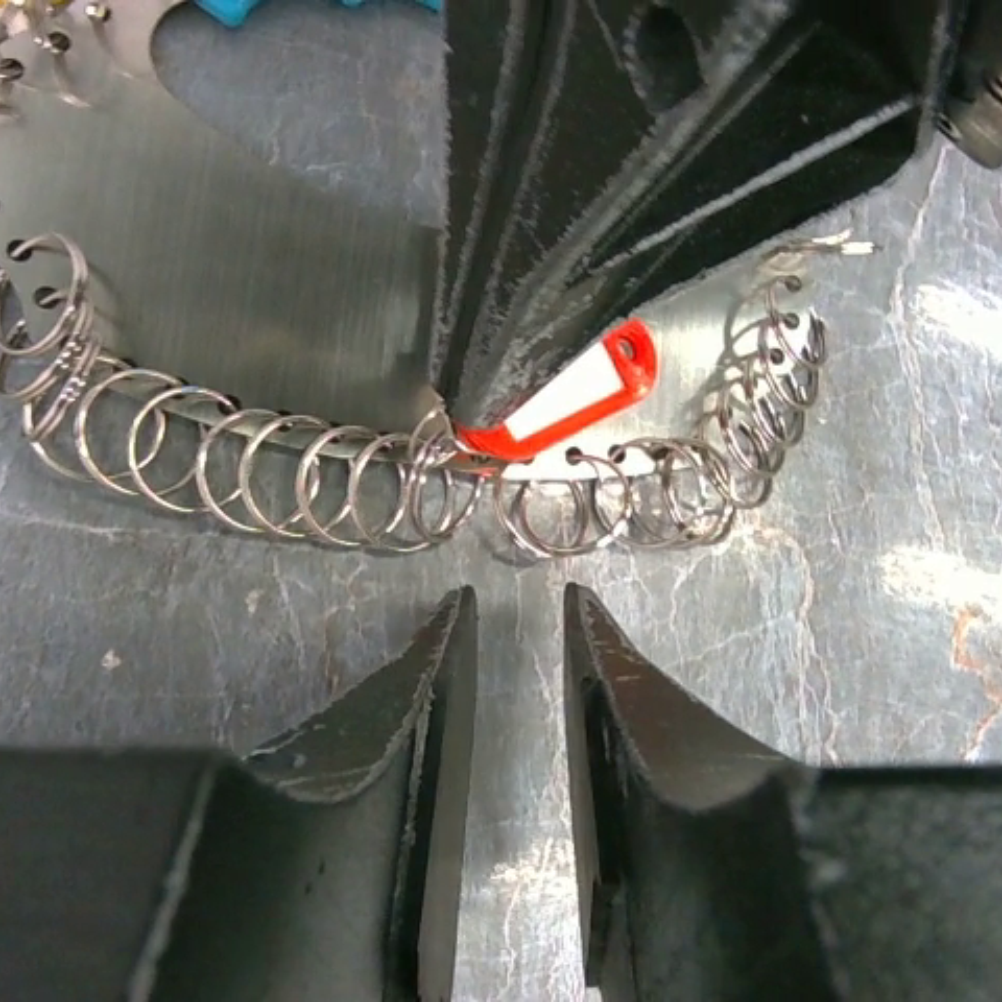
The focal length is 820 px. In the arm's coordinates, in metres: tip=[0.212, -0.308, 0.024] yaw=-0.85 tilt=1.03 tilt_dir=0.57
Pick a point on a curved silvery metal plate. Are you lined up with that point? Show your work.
Curved silvery metal plate: at (257, 287)
Where the gripper would land if lowered straight down: (502, 606)
Error right in the image ≈ -0.049 m
Error up in the image ≈ 0.061 m
Image right, in the arm's axes = (cos(yaw), sin(yaw)) = (cos(-0.85), sin(-0.85)) = (0.660, -0.751)
Image up, in the arm's axes = (-sin(yaw), cos(yaw)) = (0.751, 0.660)
Move = error right × image right + error up × image up = -0.049 × (0.660, -0.751) + 0.061 × (0.751, 0.660) = (0.013, 0.077) m
Target = tip + move = (0.212, -0.308) + (0.013, 0.077) = (0.225, -0.231) m
Distance to move = √(0.013² + 0.077²) = 0.078 m
Lined up (within 0.02 m)? 0.078 ≥ 0.02, so no
